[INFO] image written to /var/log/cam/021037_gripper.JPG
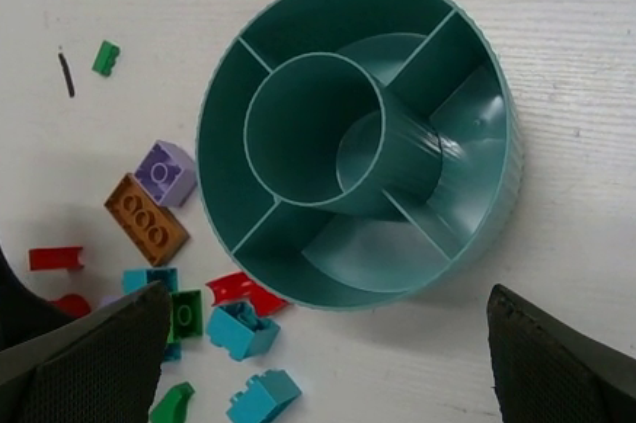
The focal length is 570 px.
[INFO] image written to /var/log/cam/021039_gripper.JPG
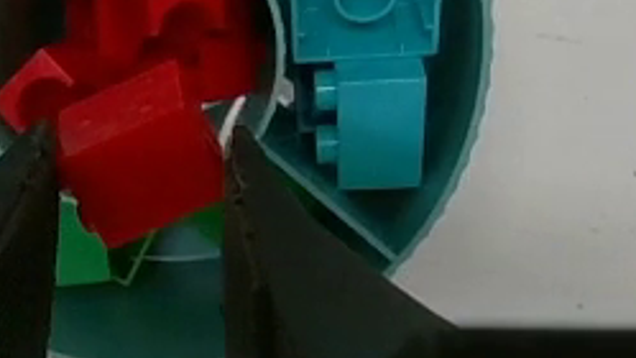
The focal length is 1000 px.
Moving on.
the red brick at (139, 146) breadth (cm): 2.1
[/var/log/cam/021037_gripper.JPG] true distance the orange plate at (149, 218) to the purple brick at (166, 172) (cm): 3.8
